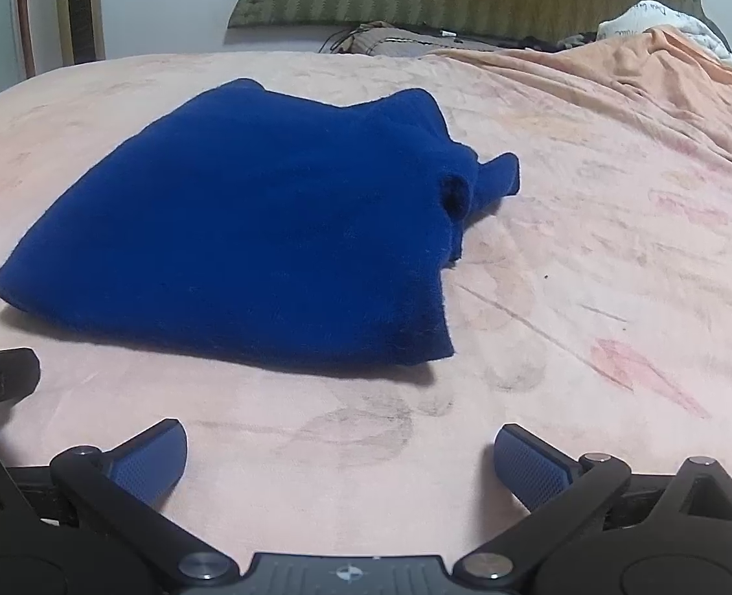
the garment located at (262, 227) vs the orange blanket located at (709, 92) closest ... the garment
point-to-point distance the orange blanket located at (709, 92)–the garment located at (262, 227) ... 80 cm
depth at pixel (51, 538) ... 5 cm
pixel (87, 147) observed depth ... 37 cm
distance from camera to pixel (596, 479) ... 8 cm
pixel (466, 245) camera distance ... 26 cm
